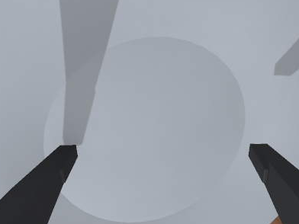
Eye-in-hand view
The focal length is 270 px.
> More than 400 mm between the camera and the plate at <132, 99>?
Nope.
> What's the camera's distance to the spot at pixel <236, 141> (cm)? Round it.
Approximately 19 cm.
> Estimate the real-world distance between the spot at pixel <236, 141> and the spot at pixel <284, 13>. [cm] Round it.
Approximately 9 cm.
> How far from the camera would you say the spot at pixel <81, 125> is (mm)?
Approximately 158 mm.
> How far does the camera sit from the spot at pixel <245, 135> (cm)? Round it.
Approximately 19 cm.
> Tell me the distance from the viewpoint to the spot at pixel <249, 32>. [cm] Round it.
Approximately 16 cm.
